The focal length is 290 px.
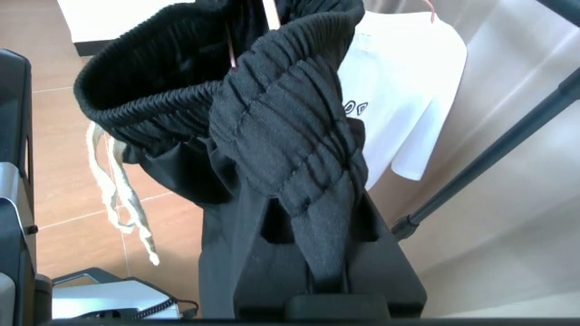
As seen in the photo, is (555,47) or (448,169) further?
(448,169)

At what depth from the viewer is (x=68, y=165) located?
1.275 m

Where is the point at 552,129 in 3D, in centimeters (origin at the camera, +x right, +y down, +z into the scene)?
(42.6, -5.5, 45.3)

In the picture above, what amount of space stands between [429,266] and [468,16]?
719 mm

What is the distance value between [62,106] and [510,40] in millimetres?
1759

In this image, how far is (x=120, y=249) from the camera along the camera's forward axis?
3.728ft

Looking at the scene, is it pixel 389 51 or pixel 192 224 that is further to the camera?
pixel 192 224

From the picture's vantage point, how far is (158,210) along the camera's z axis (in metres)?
1.265

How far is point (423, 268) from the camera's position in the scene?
3.082 ft

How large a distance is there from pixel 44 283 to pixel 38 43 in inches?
72.30

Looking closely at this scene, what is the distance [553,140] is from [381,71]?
307 millimetres

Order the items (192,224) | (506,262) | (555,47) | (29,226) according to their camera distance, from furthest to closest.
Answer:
1. (192,224)
2. (506,262)
3. (555,47)
4. (29,226)

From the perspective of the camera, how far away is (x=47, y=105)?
4.624ft

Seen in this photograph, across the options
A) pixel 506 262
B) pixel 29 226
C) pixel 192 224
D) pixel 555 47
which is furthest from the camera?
pixel 192 224

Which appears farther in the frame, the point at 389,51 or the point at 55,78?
the point at 55,78

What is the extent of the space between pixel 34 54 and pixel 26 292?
1.819 m

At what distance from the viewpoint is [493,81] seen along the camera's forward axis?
57.6 cm

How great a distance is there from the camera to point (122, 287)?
85.0 centimetres

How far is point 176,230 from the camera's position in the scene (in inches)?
48.66

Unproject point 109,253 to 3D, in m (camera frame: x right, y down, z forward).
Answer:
(-0.679, 0.348, 1.119)

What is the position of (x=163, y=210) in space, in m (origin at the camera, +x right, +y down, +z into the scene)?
(-0.531, 0.207, 1.272)

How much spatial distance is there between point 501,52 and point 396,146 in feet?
0.926

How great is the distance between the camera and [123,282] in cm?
85.7
